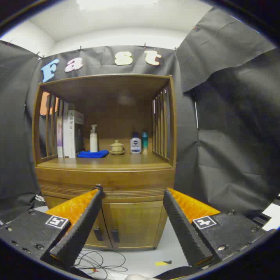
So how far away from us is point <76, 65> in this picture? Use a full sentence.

The depth of point <76, 65> is 40.1 inches.

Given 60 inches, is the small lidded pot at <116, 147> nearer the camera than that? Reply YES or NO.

YES

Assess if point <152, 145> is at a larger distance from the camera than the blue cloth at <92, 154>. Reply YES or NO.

YES

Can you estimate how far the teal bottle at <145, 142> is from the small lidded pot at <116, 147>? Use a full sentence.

The small lidded pot at <116, 147> and the teal bottle at <145, 142> sit about 6.9 inches from each other.

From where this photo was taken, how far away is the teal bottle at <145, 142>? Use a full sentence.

Measured from the camera, the teal bottle at <145, 142> is 29.6 inches away.

